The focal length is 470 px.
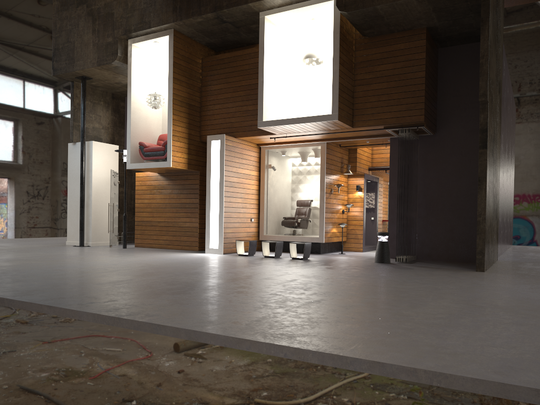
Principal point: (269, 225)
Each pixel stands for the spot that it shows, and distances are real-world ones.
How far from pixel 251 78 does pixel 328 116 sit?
3076mm

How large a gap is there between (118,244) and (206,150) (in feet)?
17.0

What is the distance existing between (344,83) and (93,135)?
879 cm

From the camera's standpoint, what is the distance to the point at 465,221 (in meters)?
10.9

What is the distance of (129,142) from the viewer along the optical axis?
1269cm

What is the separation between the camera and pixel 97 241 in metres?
14.4

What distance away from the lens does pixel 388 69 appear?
34.0 feet

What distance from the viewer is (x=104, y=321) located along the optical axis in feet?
14.4

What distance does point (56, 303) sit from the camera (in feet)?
16.2

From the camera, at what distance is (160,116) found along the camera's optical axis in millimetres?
13652

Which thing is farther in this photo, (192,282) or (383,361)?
(192,282)

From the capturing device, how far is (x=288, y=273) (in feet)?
26.4

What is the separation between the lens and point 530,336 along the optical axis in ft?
12.6

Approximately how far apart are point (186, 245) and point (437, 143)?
7130 mm

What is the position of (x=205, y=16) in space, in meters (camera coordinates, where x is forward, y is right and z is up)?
(11.14, -1.53, 5.01)

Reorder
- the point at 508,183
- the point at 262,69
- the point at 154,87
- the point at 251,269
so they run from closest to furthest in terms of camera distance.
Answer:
the point at 251,269
the point at 262,69
the point at 154,87
the point at 508,183

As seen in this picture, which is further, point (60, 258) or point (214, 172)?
point (214, 172)

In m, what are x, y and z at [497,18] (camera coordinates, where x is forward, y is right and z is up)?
(10.05, 4.90, 4.47)

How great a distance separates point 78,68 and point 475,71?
10.5 metres

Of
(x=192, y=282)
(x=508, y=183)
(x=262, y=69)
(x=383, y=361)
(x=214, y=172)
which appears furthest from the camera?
(x=508, y=183)

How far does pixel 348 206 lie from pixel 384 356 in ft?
34.4

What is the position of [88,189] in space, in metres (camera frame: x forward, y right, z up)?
(14.27, -5.53, 1.11)

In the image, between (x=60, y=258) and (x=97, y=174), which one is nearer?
(x=60, y=258)
